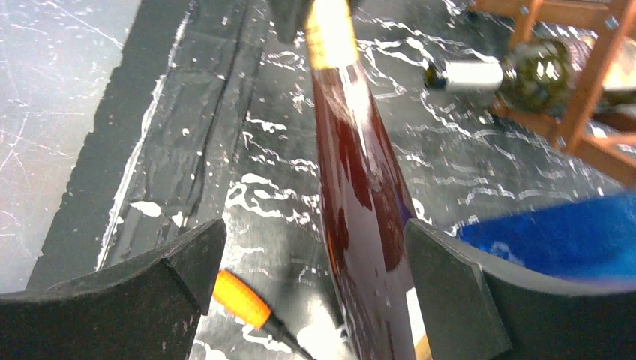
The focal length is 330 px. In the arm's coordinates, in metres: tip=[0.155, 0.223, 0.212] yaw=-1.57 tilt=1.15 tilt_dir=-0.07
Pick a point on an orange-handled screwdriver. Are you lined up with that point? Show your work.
Orange-handled screwdriver: pixel (232, 292)
Spot straight below the gripper: (286, 252)
Gap right in the image: about -0.051 m
Gap up in the image: about -0.039 m
Image right, in the arm's axes = (cos(yaw), sin(yaw)) = (cos(-1.57), sin(-1.57)) = (0.001, -1.000)
Image up, in the arm's axes = (-sin(yaw), cos(yaw)) = (1.000, 0.001)
Move = gap right * image right + gap up * image up = -0.051 * (0.001, -1.000) + (-0.039) * (1.000, 0.001) = (-0.039, 0.051) m
Goal = tip + move = (0.155, 0.223) + (-0.039, 0.051) = (0.116, 0.274) m
Length of the move = sqrt((-0.039)^2 + 0.051^2) = 0.064 m
Lined up (within 0.02 m)? 0.064 >= 0.02, so no
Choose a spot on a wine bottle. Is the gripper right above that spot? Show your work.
Wine bottle: pixel (367, 204)
Spot straight below the gripper: (286, 252)
Gap right in the image: about 0.037 m
Gap up in the image: about 0.018 m
Image right, in the arm's axes = (cos(yaw), sin(yaw)) = (cos(-1.57), sin(-1.57)) = (0.001, -1.000)
Image up, in the arm's axes = (-sin(yaw), cos(yaw)) = (1.000, 0.001)
Move = gap right * image right + gap up * image up = 0.037 * (0.001, -1.000) + 0.018 * (1.000, 0.001) = (0.018, -0.037) m
Goal = tip + move = (0.155, 0.223) + (0.018, -0.037) = (0.173, 0.186) m
Length of the move = sqrt(0.018^2 + (-0.037)^2) = 0.041 m
Lined up (within 0.02 m)? 0.041 >= 0.02, so no
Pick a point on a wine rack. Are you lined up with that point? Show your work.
Wine rack: pixel (606, 16)
Spot straight below the gripper: (286, 252)
Gap right in the image: about 0.251 m
Gap up in the image: about 0.181 m
Image right, in the arm's axes = (cos(yaw), sin(yaw)) = (cos(-1.57), sin(-1.57)) = (0.001, -1.000)
Image up, in the arm's axes = (-sin(yaw), cos(yaw)) = (1.000, 0.001)
Move = gap right * image right + gap up * image up = 0.251 * (0.001, -1.000) + 0.181 * (1.000, 0.001) = (0.181, -0.251) m
Goal = tip + move = (0.155, 0.223) + (0.181, -0.251) = (0.336, -0.028) m
Length of the move = sqrt(0.181^2 + (-0.251)^2) = 0.309 m
Lined up (within 0.02 m)? 0.309 >= 0.02, so no
